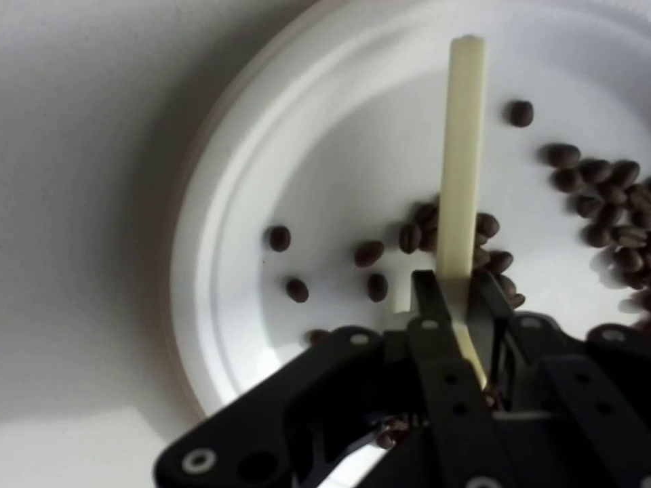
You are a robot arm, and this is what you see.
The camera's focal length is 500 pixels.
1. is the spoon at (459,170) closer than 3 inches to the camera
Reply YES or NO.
NO.
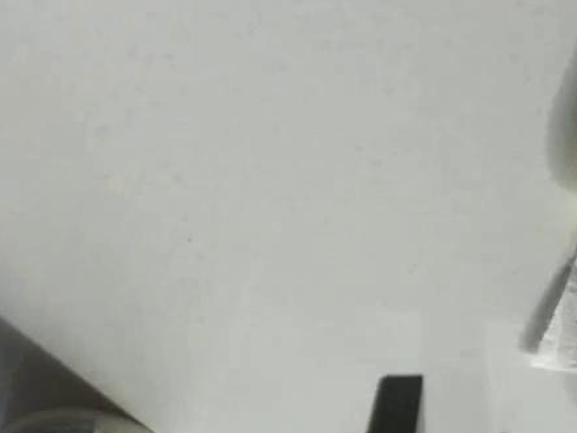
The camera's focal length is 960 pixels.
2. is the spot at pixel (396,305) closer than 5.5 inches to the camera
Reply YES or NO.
NO.
